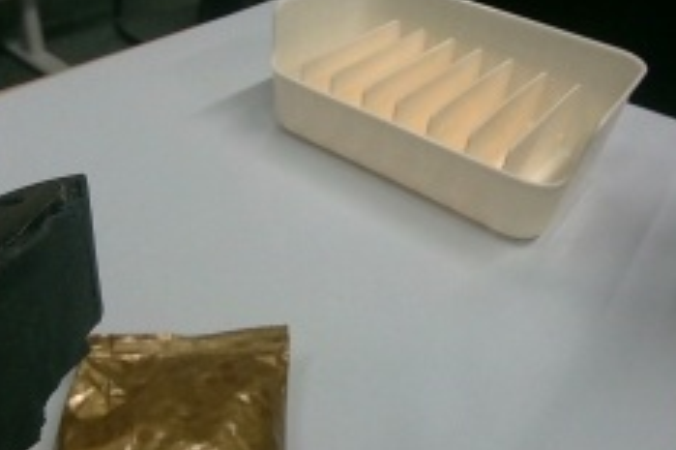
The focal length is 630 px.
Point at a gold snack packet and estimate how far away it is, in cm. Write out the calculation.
Position in the image: (172, 422)
Opposite edges: (62, 426), (282, 426)
Size in pixels = 282 − 62 = 220 px
Real size ≈ 8.4 cm
Distance = focal length × real size ÷ size in pixels = 630 × 8.4 ÷ 220 = 24.1 cm
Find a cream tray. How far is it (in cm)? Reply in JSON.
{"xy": [451, 114], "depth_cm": 40.2}
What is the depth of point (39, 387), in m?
0.073
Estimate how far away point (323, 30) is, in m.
0.490
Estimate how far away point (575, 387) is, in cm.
31.0
